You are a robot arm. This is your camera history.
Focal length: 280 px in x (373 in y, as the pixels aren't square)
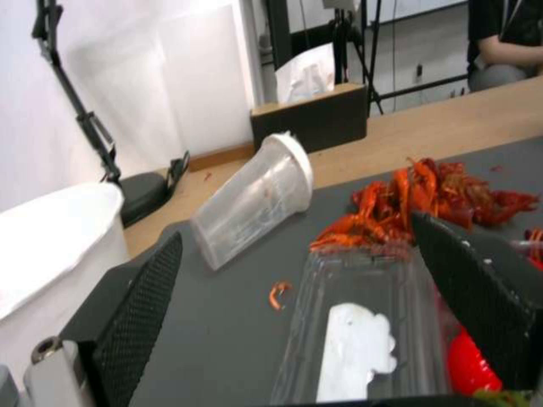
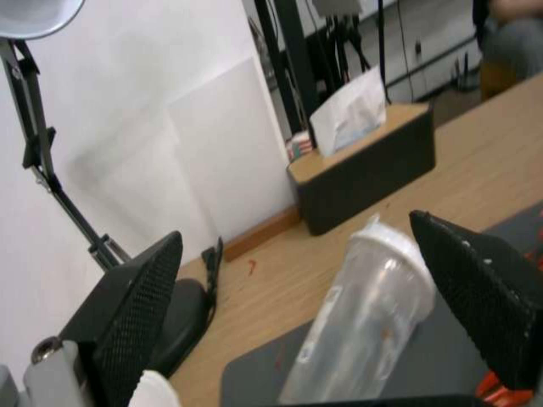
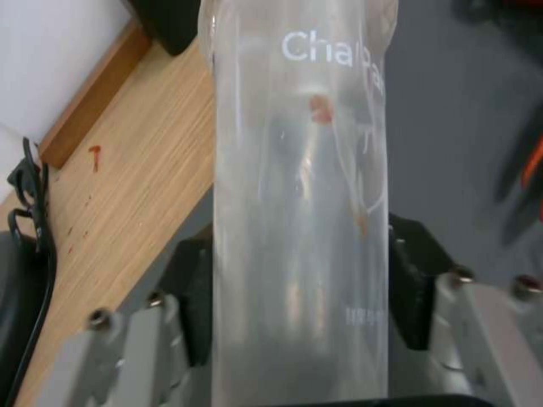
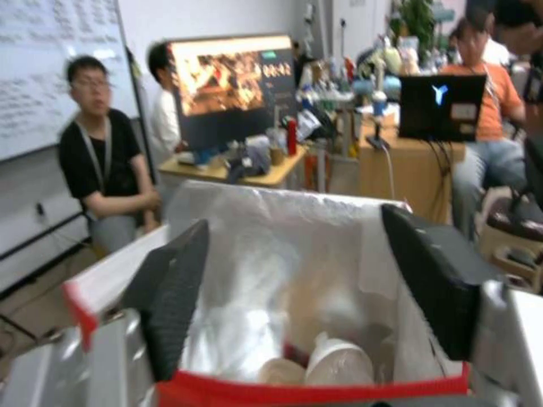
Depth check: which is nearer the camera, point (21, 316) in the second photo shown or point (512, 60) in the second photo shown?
Point (21, 316) in the second photo shown, by the look of it.
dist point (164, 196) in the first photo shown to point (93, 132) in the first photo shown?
Approximately 157 millimetres.
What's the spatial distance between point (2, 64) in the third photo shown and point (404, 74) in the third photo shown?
I'd say 336 millimetres.
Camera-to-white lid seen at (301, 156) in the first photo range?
Around 335 millimetres.
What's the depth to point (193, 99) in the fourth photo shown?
Looks like 1202 millimetres.
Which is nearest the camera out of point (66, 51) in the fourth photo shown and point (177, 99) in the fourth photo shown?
Point (177, 99) in the fourth photo shown sits closer.
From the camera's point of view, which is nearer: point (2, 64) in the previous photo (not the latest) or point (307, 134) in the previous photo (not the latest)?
The nearer one is point (307, 134) in the previous photo (not the latest).
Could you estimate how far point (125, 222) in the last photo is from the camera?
1568 millimetres or so.
